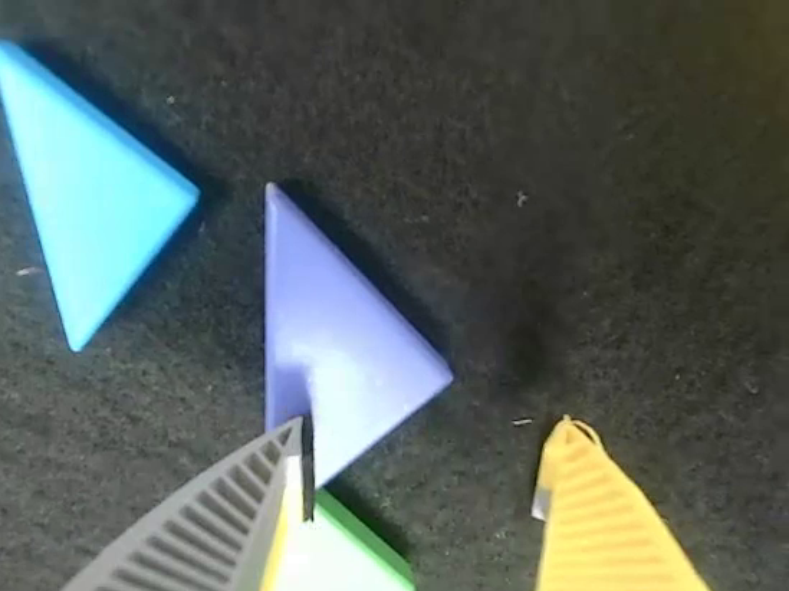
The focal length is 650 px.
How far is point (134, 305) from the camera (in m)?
0.11
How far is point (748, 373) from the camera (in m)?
0.13
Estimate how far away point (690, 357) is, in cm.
12.3
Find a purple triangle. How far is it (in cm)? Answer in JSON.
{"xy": [335, 354], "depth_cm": 11.2}
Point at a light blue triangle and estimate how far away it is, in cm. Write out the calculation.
Pixel: (89, 186)
Endpoints: (28, 198), (162, 160)
Size in pixels = √((162 - 28)² + (198 - 160)²) = 139 px
Actual size ≈ 2.0 cm
Distance = focal length · actual size / size in pixels = 650 · 2.0 / 139 = 9.4 cm
